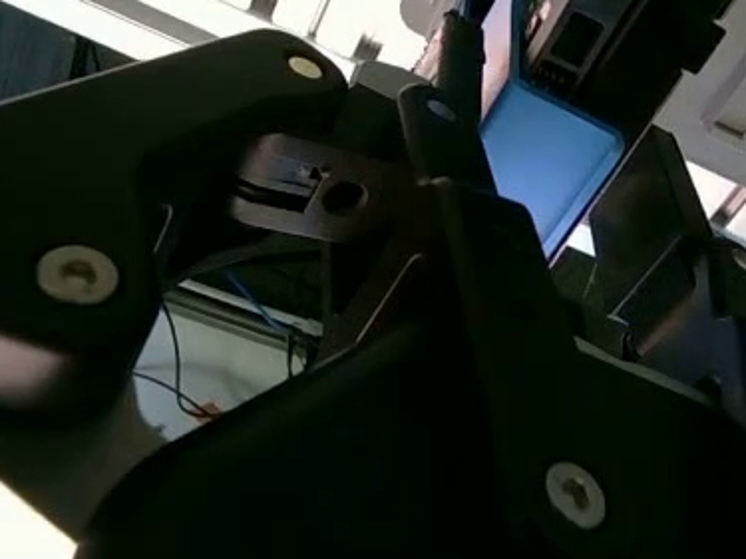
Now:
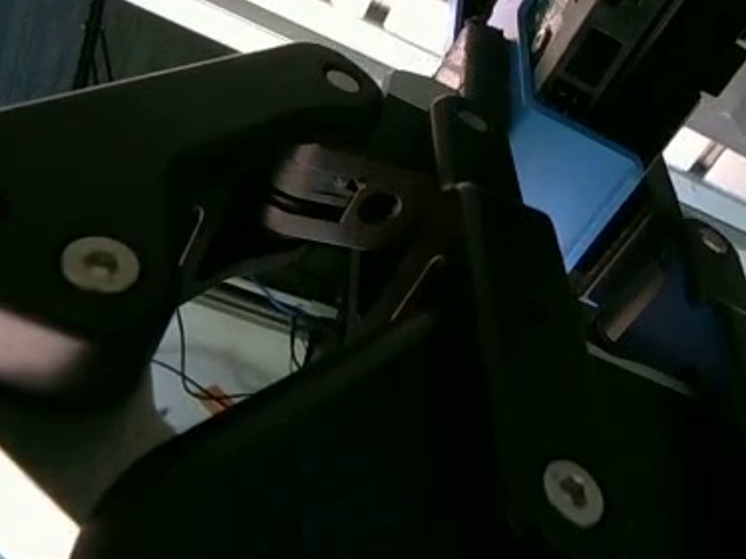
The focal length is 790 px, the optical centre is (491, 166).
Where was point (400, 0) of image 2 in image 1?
[393, 38]
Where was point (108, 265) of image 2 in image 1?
on the gripper
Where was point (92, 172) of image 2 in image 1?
on the gripper
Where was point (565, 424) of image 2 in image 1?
on the gripper
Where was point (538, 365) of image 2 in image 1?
on the gripper
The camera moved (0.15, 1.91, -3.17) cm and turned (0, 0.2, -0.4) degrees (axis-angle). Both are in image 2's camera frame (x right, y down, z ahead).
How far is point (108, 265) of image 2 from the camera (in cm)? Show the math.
Match in image 1: it moves with the camera, so can't triangulate
Depth ~ 6.8 cm
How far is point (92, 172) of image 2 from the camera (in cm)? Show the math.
Match in image 1: it moves with the camera, so can't triangulate
Depth ~ 7.6 cm
